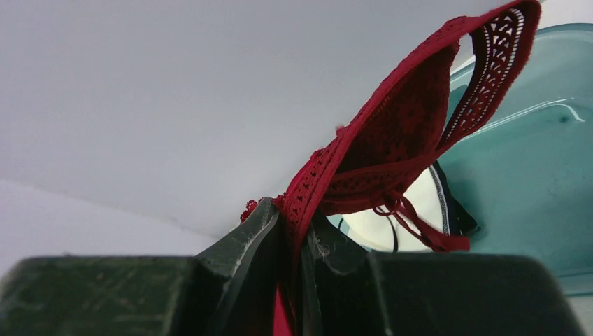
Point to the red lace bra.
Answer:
(412, 133)

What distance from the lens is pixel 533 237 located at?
0.30 metres

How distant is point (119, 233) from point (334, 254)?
2.809ft

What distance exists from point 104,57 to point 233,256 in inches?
20.54

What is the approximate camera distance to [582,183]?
28.9cm

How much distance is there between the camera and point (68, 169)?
68.0 cm

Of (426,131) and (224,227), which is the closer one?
(426,131)

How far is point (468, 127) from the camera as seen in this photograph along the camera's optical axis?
143mm

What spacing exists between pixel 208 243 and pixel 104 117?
0.49 m

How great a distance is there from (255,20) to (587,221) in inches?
17.55

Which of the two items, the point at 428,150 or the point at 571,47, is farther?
the point at 571,47

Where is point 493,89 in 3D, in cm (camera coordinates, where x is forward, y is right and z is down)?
(13.2, 8.8, -3.4)

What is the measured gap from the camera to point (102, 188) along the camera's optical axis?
738 mm

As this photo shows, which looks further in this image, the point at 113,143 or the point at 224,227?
the point at 224,227

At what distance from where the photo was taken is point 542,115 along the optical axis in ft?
1.11

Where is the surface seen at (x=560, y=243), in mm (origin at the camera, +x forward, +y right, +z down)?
(285, 253, 72)

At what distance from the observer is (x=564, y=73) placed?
0.30 meters

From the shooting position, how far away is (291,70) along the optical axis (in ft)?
1.64
